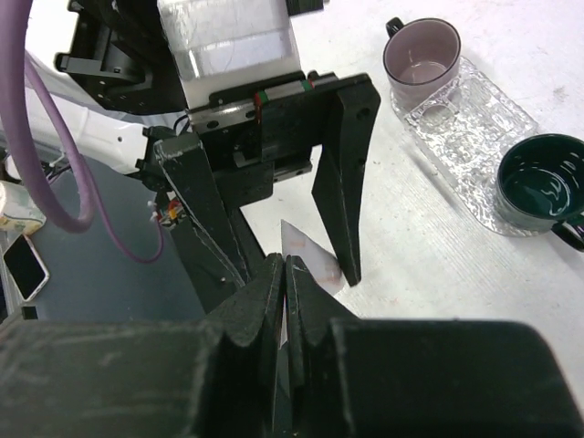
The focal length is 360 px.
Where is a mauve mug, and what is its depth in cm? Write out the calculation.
Position in the image: (422, 49)
Edge pixels: (420, 102), (422, 19)
Apparent size = √((422 - 420)² + (102 - 19)²) = 83 px
Real size ≈ 10.0 cm
Distance = focal length × real size / apparent size = 360 × 10.0 / 83 = 43.4 cm
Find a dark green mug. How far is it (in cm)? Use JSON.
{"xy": [540, 175], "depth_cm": 41.7}
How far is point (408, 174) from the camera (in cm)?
49.2
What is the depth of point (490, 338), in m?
0.033
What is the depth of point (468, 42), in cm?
49.5
